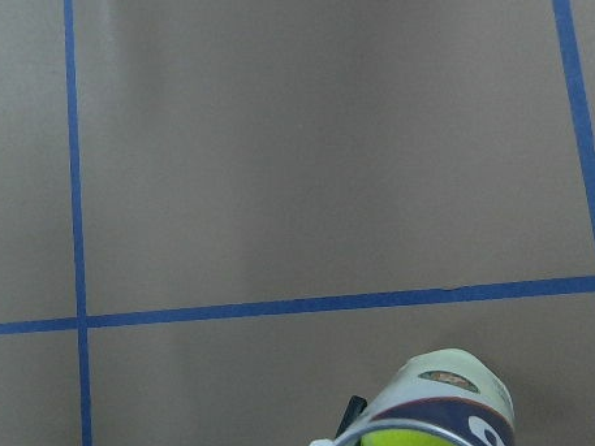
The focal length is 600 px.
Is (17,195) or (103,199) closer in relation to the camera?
(103,199)

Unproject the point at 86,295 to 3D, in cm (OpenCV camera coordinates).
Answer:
(-18.2, 6.3, 51.2)

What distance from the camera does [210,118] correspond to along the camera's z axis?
48.3 centimetres

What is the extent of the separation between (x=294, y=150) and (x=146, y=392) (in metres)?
0.229

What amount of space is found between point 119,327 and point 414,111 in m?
0.294

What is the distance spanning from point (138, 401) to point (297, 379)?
14.0 centimetres

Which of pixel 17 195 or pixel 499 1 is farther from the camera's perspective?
pixel 17 195

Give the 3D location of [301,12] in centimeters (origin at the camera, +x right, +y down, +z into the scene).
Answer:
(0.3, -16.3, 46.2)

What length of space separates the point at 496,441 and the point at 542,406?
17.4 cm

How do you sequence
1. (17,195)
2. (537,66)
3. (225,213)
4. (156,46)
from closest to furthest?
(537,66) < (225,213) < (156,46) < (17,195)

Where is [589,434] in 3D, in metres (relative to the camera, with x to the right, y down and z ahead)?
(0.178, 0.130, 0.376)

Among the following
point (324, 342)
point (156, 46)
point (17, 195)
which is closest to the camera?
point (324, 342)

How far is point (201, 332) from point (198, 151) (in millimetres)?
145

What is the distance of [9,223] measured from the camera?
1.796 feet

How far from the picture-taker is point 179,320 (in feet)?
1.573

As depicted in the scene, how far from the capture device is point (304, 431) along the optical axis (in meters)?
0.437

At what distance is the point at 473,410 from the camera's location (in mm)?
249

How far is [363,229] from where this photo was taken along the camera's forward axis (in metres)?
0.433

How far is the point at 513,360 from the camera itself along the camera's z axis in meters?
0.394

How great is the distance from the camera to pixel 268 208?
0.460m

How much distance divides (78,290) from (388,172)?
0.285 m

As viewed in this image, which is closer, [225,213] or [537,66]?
[537,66]

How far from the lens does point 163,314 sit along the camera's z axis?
485 mm
